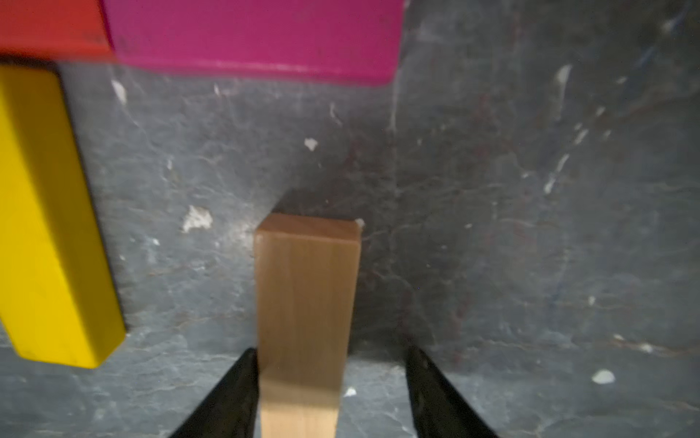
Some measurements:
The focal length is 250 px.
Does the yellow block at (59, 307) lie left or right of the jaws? Left.
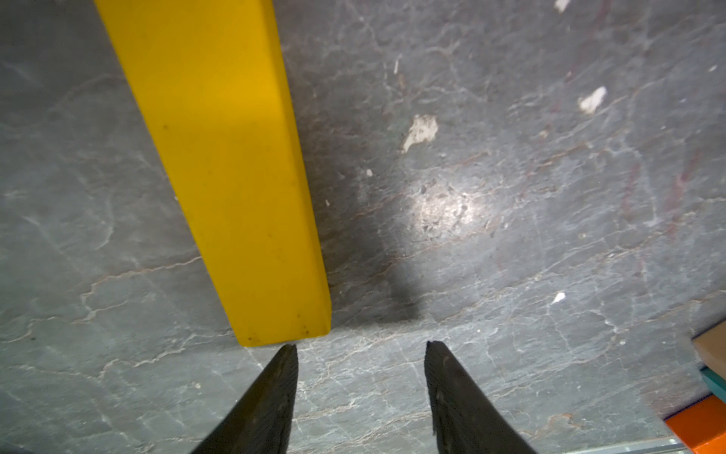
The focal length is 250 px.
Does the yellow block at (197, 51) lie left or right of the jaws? Left.
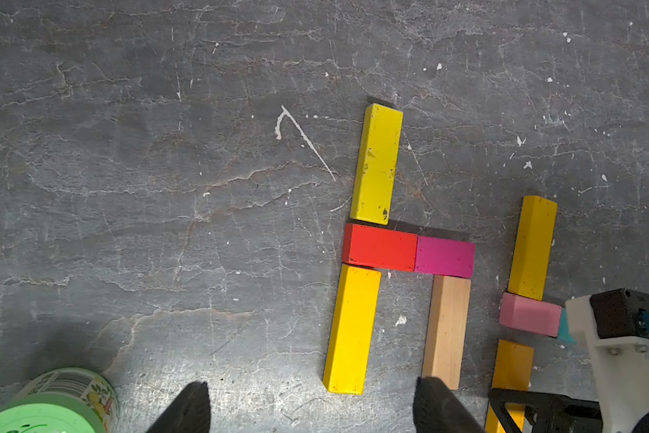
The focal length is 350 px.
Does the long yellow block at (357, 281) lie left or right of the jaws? Right.
